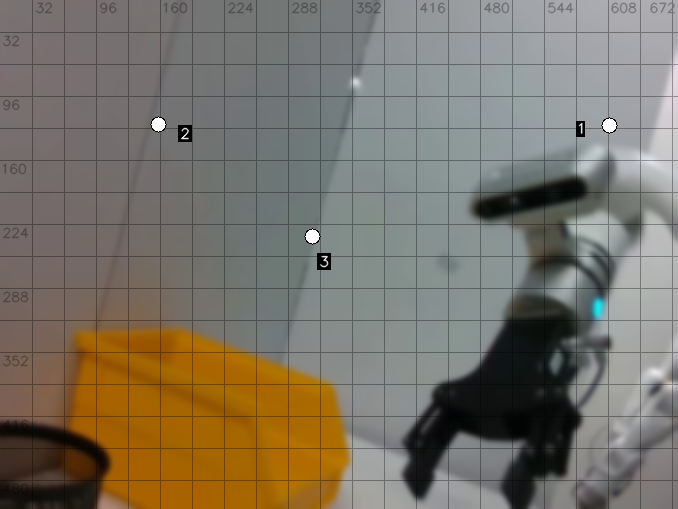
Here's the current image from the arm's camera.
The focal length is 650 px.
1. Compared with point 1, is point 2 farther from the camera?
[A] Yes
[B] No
B
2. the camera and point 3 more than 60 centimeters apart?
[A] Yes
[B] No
A
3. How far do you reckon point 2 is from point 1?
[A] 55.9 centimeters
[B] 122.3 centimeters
A
